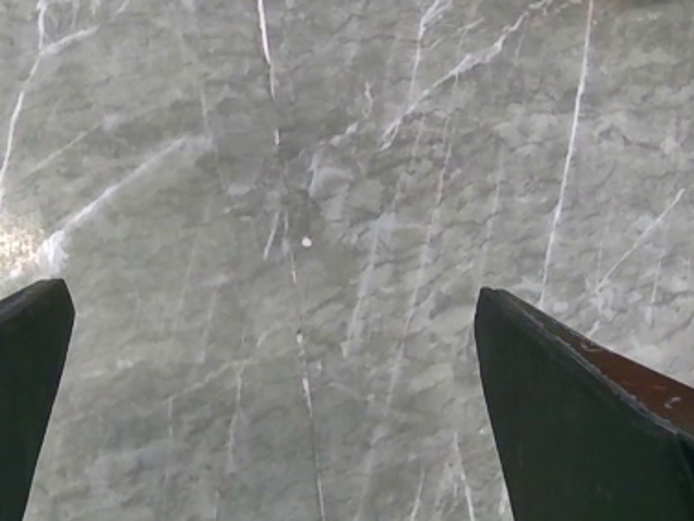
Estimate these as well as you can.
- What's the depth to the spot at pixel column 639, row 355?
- Approximately 17 in.
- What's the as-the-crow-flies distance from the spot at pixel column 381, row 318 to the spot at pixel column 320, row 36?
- It comes to 6 in.
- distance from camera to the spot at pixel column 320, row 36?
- About 15 in from the camera.
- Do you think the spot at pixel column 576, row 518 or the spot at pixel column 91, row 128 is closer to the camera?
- The spot at pixel column 576, row 518 is nearer the lens.
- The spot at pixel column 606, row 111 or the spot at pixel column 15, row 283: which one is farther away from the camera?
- The spot at pixel column 606, row 111, by depth.
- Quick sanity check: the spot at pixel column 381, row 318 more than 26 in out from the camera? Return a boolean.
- False
